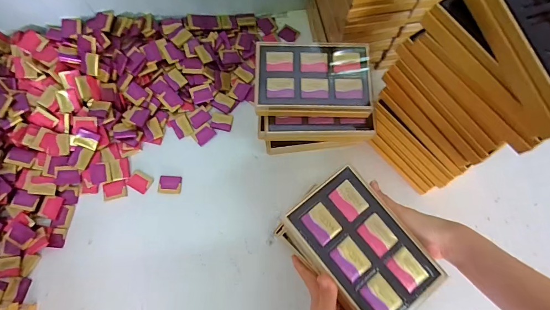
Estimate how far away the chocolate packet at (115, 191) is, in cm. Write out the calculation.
Edges: (103, 193), (127, 187)
Actual span ≈ 4.5 cm
Span in pixels = √((127 - 103)² + (193 - 187)²) = 25 px
Focal length ≈ 310 px
Distance from the camera = focal length · actual span / span in pixels = 310 · 4.5 / 25 = 55.8 cm
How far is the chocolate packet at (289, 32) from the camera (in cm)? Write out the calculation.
Edges: (280, 29), (296, 39)
Actual span ≈ 4.1 cm
Span in pixels = √((296 - 280)² + (39 - 29)²) = 19 px
Distance from the camera = focal length · actual span / span in pixels = 310 · 4.1 / 19 = 66.9 cm
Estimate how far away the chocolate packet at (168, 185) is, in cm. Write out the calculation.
Edges: (158, 184), (181, 184)
Actual span ≈ 4.3 cm
Span in pixels = 181 - 158 = 23 px
Distance from the camera = focal length · actual span / span in pixels = 310 · 4.3 / 23 = 58.0 cm
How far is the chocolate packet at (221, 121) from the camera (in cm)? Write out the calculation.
Edges: (210, 119), (232, 124)
Actual span ≈ 4.3 cm
Span in pixels = √((232 - 210)² + (124 - 119)²) = 23 px
Distance from the camera = focal length · actual span / span in pixels = 310 · 4.3 / 23 = 58.0 cm
